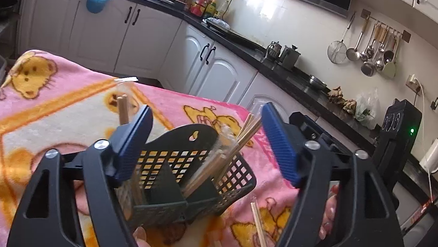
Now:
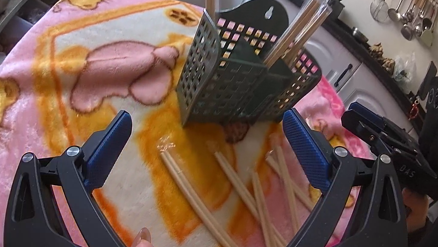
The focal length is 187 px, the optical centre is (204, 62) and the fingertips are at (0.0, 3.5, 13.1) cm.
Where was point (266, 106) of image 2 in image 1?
[200, 212]
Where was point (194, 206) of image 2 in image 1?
out of view
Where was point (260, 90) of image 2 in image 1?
[188, 209]
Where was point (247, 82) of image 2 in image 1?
[170, 210]
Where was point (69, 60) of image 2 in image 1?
[17, 166]
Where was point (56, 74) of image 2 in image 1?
[9, 183]
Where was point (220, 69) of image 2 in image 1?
[137, 213]
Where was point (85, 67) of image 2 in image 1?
[30, 179]
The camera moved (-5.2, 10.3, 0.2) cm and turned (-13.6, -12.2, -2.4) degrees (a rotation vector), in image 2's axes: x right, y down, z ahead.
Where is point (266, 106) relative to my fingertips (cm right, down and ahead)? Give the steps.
Same point in image 1: (200, 212)
Lens distortion: too large to triangulate
Estimated depth: about 24.1 cm
Right of the camera: about 8.5 cm
Down from the camera: about 6.0 cm
Offset = (right, down, depth) - fingertips = (8.5, 6.0, 24.1) - (0.0, 3.5, 13.1) = (8.5, 2.5, 11.0) cm
Would closing now pinch that exact spot? no
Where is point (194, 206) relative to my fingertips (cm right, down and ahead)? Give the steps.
Same point in image 1: out of view, so can't triangulate
Estimated depth: about 14.0 cm
Right of the camera: about -0.9 cm
Down from the camera: about 13.8 cm
Offset = (right, down, depth) - fingertips = (-0.9, 13.8, 14.0) - (0.0, 3.5, 13.1) = (-0.9, 10.3, 0.9) cm
Would closing now pinch that exact spot? no
